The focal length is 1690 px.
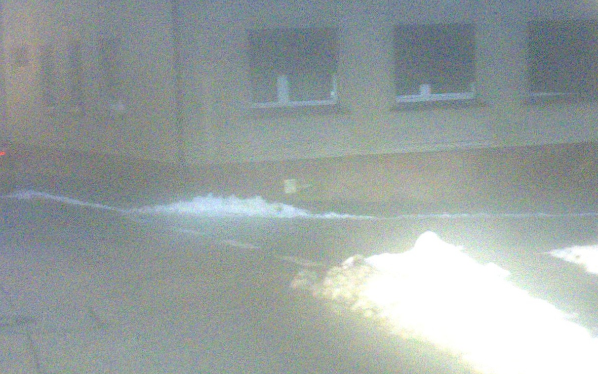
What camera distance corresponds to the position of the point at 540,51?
32509 mm

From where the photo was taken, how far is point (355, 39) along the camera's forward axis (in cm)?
3099

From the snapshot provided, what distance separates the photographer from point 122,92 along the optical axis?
3535cm

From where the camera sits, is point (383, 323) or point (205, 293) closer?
point (383, 323)

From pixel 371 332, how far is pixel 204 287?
4.15 m

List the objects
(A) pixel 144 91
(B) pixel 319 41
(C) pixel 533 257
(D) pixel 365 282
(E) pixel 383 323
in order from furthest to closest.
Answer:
1. (A) pixel 144 91
2. (B) pixel 319 41
3. (C) pixel 533 257
4. (D) pixel 365 282
5. (E) pixel 383 323

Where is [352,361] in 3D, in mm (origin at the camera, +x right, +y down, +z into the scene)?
(346, 1128, 11012)

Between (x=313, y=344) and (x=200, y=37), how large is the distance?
18.4 meters

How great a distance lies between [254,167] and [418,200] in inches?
130

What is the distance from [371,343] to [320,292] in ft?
11.3

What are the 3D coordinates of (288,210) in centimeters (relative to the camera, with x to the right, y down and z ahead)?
(-19, 40, 2862)

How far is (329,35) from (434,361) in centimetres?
2020

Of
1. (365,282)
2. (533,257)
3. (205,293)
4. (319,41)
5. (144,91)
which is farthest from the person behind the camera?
(144,91)

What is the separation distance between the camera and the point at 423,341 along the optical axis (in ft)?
38.8

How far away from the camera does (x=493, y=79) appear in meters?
32.2

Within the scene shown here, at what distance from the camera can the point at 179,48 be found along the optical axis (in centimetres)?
3105

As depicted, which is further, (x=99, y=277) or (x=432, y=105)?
(x=432, y=105)

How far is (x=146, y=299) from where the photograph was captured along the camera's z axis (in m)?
15.3

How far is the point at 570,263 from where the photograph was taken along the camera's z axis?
15.9 m

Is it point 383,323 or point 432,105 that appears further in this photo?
point 432,105

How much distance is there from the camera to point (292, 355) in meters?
11.3

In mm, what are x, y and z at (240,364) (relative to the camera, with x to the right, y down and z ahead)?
(-380, 1145, 11030)

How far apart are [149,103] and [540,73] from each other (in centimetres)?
757
